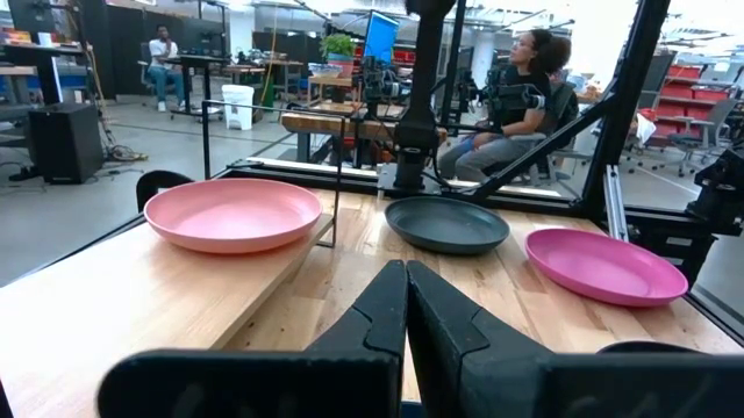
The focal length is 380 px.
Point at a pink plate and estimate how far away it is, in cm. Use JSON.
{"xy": [230, 215], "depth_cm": 49.4}
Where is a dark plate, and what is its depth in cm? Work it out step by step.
Position in the image: (445, 225)
Edge pixels: (384, 214), (504, 238)
Size in the image = √((504 - 384)² + (238 - 214)²) = 122 px
Actual size ≈ 18.9 cm
Depth = focal length × actual size / size in the image = 380 × 18.9 / 122 = 58.9 cm
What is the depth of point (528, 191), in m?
0.821
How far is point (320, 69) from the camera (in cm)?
222.9
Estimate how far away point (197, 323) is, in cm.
29.9
